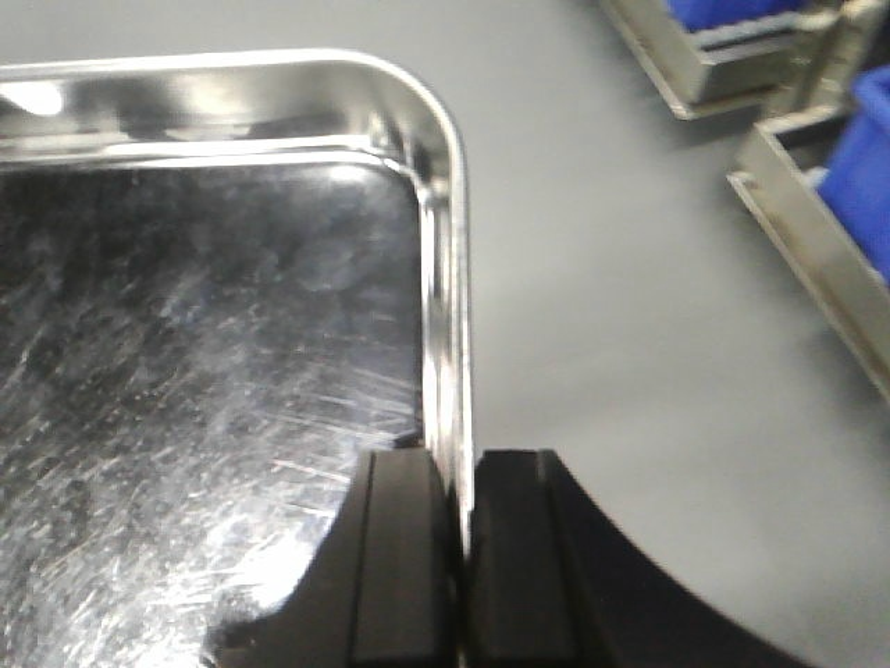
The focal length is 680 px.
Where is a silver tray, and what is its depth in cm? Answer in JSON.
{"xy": [232, 230], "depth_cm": 17.1}
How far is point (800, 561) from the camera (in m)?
0.95
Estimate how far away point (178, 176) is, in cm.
17.6
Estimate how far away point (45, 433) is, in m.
0.16
